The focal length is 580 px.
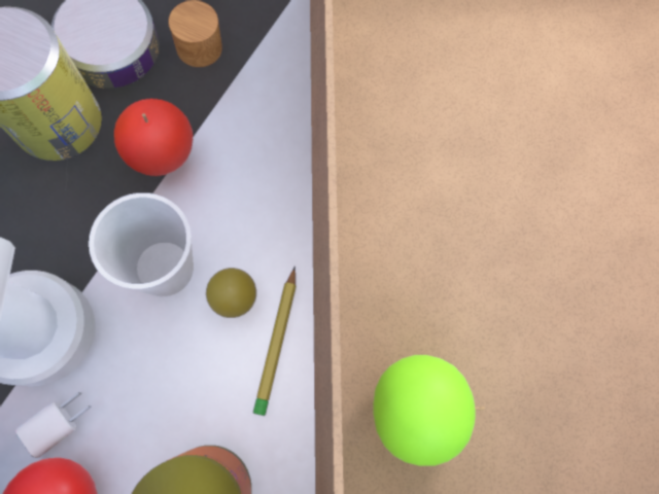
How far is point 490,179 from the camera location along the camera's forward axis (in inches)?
20.53

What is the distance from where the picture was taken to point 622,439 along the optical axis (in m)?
0.470

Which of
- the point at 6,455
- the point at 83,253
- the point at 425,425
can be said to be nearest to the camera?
the point at 425,425

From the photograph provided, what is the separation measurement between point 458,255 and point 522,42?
227 millimetres

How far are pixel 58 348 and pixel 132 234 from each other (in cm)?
9.8

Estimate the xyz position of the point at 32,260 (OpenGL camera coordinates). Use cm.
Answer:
(-24.2, -1.1, -47.5)

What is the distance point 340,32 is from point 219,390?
34.2 centimetres

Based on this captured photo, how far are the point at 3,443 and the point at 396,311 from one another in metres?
0.317

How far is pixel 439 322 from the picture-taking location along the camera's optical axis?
483 millimetres

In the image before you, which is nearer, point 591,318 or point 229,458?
point 229,458

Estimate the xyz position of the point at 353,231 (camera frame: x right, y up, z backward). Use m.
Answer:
(0.021, 0.014, -0.498)

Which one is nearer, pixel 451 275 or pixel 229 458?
pixel 229 458

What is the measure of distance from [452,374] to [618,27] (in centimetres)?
40.2

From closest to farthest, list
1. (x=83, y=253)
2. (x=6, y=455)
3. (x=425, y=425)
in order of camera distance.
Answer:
(x=425, y=425), (x=6, y=455), (x=83, y=253)

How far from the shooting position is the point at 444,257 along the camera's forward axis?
0.499 m

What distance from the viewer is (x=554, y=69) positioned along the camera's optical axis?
1.830ft

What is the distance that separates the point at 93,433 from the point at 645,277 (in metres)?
0.473

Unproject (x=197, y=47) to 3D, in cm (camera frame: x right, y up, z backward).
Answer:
(-11.5, 17.3, -50.6)

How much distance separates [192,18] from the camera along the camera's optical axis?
50.4 centimetres

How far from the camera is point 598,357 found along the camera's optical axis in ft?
1.595

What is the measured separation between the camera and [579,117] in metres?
0.546

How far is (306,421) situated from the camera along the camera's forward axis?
1.499 ft

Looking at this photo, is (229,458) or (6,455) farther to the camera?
(6,455)
